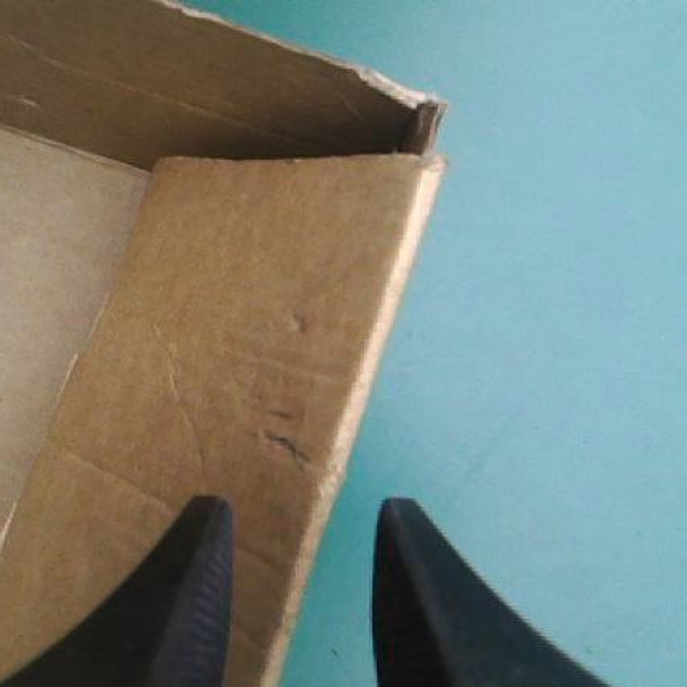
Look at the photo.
To line the tool tip up with the box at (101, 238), do you move up or down in the image?
up
what is distance of the box to the camera
Give it in cm. Just the number.
24.2
Give the horizontal offset in the image from the fingertips to the box. Give it in cm. Just the number. Count right as positive.
-6.1
